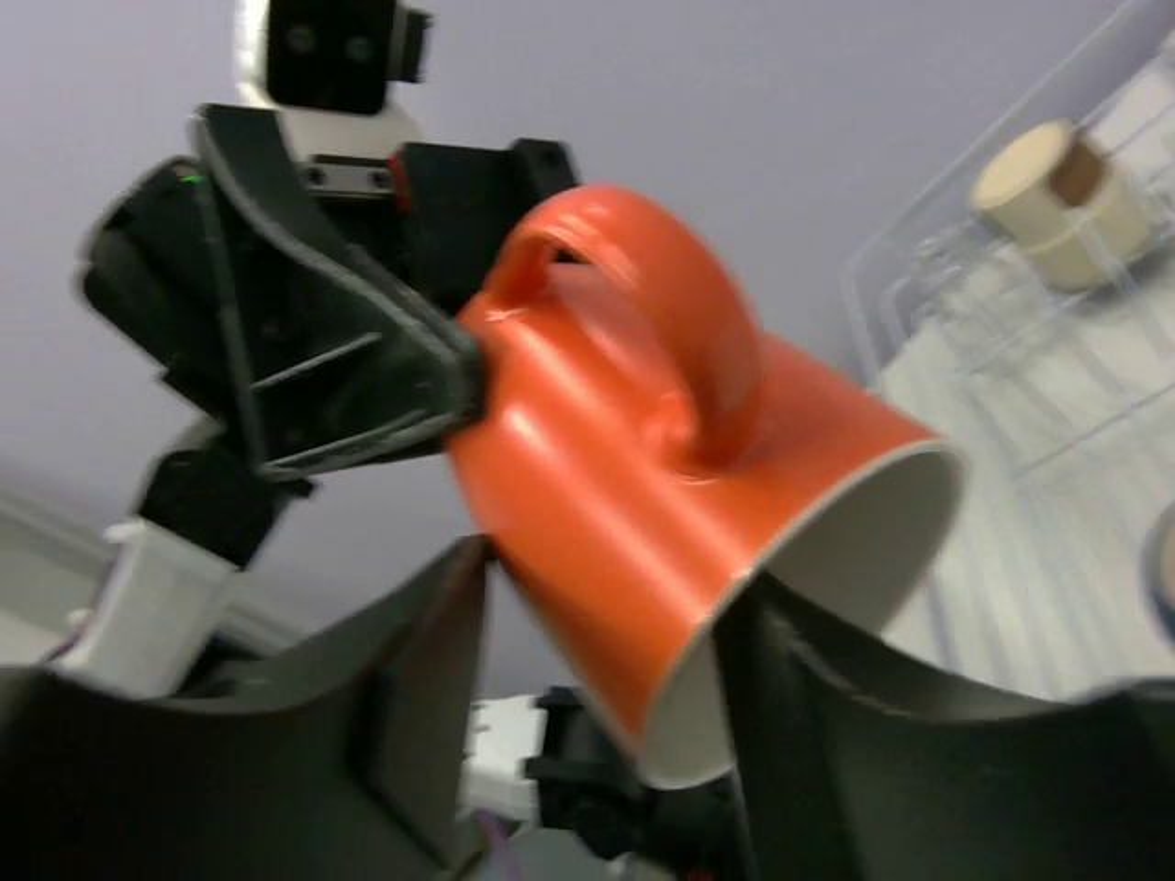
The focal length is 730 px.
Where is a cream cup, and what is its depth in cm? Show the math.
Pixel: (1047, 193)
Opposite edges: (1008, 146), (1121, 268)
Span in the image = sqrt((1121 - 1008)^2 + (268 - 146)^2) = 166 px
True span ≈ 10.1 cm
Depth = focal length * true span / span in the image = 730 * 10.1 / 166 = 44.4 cm
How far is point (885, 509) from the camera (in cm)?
14.0
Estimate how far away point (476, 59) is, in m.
0.548
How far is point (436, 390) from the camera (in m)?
0.142
